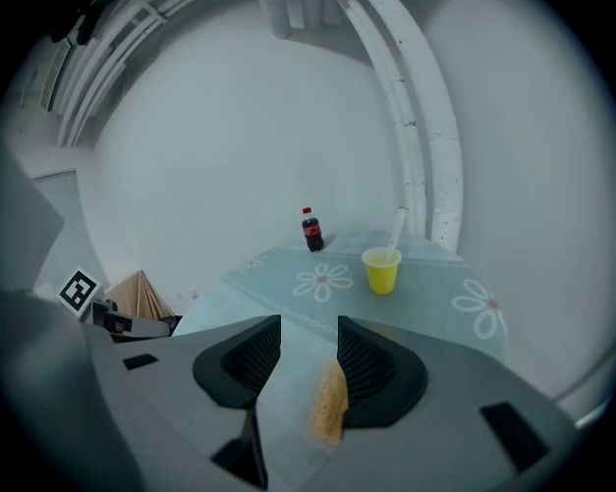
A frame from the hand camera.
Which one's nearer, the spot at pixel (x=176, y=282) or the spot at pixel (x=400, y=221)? spot at pixel (x=400, y=221)
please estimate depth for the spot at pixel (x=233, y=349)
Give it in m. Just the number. 0.054
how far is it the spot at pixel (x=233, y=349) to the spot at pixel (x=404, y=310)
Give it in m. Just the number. 0.271
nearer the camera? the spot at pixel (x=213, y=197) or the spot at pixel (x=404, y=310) spot at pixel (x=404, y=310)
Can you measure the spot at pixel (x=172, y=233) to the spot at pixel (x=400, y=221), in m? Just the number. 1.442
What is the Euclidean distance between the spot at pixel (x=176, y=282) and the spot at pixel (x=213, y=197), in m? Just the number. 0.991
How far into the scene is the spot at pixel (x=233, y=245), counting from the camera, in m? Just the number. 0.948
